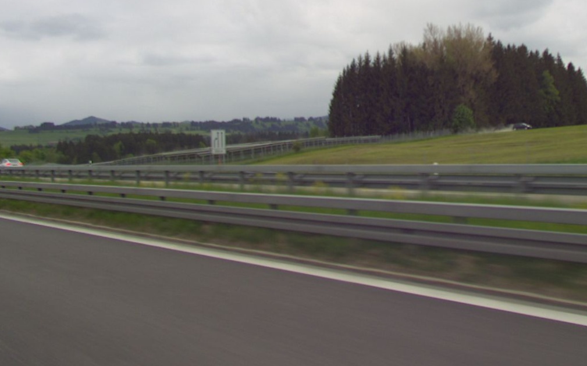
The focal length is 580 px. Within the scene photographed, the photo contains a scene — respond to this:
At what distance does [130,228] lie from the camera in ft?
43.7

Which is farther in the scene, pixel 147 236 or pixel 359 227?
pixel 147 236

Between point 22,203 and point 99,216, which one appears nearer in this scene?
point 99,216

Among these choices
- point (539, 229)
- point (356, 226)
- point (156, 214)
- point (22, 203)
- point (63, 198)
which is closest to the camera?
point (539, 229)

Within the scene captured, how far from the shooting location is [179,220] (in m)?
12.2

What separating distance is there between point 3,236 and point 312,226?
7451 millimetres

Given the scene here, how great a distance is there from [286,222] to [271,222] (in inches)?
16.1

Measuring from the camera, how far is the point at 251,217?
34.3 ft

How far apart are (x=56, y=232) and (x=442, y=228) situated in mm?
9887

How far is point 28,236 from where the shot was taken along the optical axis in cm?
1311

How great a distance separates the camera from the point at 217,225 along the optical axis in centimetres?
1138

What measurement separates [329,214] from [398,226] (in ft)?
4.40

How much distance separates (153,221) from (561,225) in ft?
27.7

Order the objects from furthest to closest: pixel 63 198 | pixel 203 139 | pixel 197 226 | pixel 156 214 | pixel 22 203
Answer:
1. pixel 203 139
2. pixel 22 203
3. pixel 63 198
4. pixel 156 214
5. pixel 197 226

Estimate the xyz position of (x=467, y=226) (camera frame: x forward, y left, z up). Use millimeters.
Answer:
(6883, -2124, -527)

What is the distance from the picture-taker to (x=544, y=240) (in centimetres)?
615

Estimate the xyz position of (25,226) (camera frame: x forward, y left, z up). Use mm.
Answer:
(15726, 6516, -1011)

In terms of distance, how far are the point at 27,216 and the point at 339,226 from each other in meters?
12.5

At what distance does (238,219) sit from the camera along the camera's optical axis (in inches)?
422

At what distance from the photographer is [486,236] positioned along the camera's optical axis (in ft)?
22.3

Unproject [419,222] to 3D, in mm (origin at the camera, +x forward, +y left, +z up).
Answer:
(7491, -1656, -504)

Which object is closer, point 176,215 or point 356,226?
point 356,226

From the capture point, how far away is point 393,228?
26.3 ft
